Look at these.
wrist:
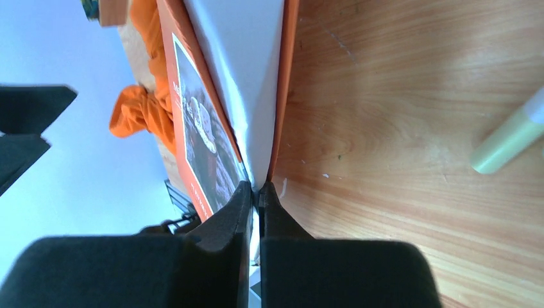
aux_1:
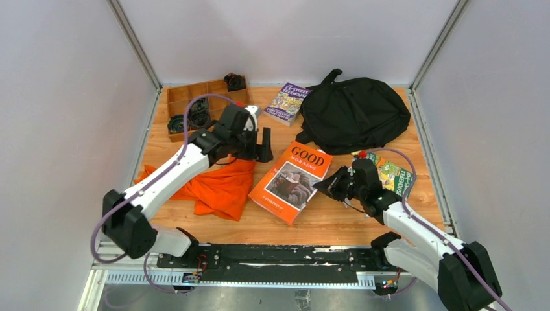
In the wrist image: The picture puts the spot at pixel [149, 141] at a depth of 771 millimetres.
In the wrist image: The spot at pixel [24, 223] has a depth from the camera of 640 millimetres.
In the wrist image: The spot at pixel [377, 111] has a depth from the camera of 168 millimetres.
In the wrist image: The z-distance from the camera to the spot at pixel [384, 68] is 155 millimetres.
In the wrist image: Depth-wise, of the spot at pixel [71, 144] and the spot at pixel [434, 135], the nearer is the spot at pixel [434, 135].
